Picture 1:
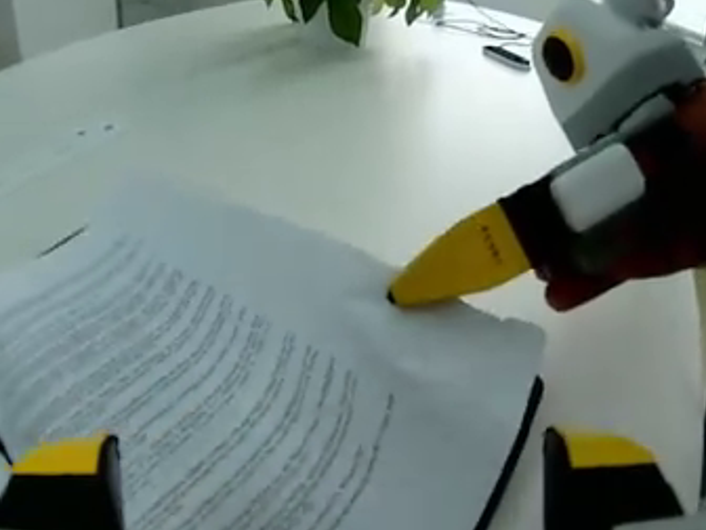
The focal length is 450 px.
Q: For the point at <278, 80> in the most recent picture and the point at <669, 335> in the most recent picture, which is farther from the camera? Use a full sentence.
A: Depth comparison of the point at <278, 80> in the most recent picture and the point at <669, 335> in the most recent picture: the farther is the point at <278, 80> in the most recent picture.
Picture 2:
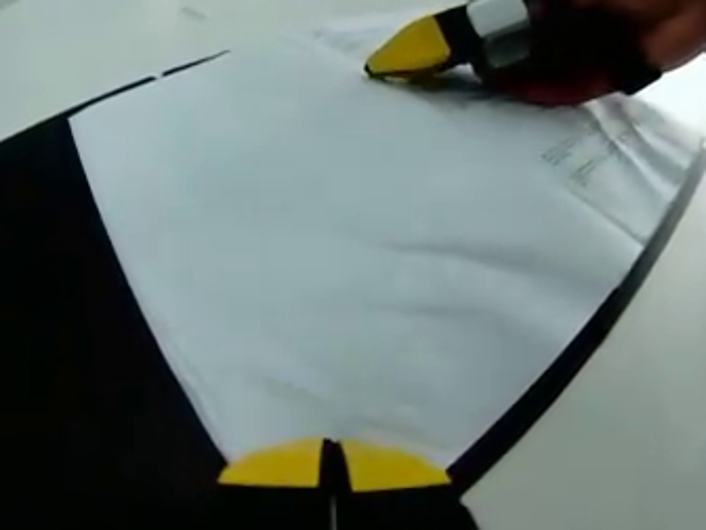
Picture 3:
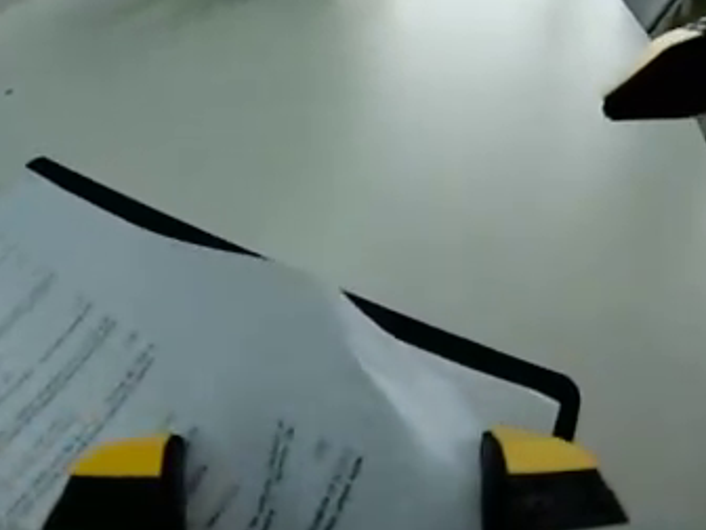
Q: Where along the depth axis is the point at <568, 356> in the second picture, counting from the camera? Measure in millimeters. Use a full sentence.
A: In camera coordinates, the point at <568, 356> in the second picture has a depth of 148 mm.
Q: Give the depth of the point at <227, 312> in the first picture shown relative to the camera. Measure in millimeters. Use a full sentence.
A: The depth of the point at <227, 312> in the first picture shown is 237 mm.
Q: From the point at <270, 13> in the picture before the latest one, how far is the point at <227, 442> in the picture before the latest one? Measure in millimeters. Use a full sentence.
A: The distance of the point at <270, 13> in the picture before the latest one from the point at <227, 442> in the picture before the latest one is about 402 mm.
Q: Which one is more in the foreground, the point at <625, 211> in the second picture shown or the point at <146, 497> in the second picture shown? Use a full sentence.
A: Between the point at <625, 211> in the second picture shown and the point at <146, 497> in the second picture shown, the lens is nearest to the point at <146, 497> in the second picture shown.
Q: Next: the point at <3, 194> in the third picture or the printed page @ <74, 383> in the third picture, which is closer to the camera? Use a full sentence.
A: When the point at <3, 194> in the third picture and the printed page @ <74, 383> in the third picture are compared by distance to the camera, the closer is the printed page @ <74, 383> in the third picture.
